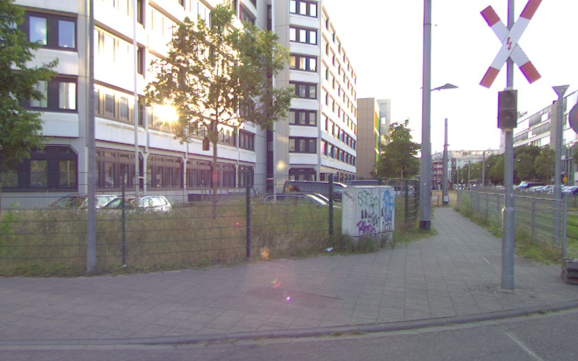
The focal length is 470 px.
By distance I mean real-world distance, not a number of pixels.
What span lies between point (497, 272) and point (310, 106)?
49356 mm

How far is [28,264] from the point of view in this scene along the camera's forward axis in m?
7.24

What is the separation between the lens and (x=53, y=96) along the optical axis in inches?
915

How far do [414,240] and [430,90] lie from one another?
519 cm

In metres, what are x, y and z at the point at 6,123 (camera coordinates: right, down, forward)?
(-7.46, -1.46, 11.51)

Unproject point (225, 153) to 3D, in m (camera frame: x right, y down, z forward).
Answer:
(-5.96, -2.49, 43.61)

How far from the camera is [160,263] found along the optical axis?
8.00m

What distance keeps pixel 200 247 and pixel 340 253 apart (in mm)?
3143

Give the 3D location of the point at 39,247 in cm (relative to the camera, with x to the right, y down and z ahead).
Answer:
(-427, 110, 751)

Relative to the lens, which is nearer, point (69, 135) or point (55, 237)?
point (55, 237)

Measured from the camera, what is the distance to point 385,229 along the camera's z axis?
39.3 ft

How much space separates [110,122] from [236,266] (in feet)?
67.3

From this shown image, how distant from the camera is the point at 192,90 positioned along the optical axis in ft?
33.3

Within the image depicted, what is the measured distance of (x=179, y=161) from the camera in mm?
35133

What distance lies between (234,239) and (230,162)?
37.4 metres

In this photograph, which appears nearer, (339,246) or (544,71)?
(544,71)

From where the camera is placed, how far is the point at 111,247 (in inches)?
324

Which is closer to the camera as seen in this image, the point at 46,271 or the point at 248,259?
the point at 46,271

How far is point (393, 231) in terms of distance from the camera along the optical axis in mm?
12369

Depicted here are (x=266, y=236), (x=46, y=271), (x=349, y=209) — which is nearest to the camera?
(x=46, y=271)

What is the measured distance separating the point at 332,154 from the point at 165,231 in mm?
60664

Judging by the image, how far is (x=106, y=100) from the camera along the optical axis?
2725 centimetres

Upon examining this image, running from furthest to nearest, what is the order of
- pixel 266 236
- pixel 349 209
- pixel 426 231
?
1. pixel 426 231
2. pixel 349 209
3. pixel 266 236
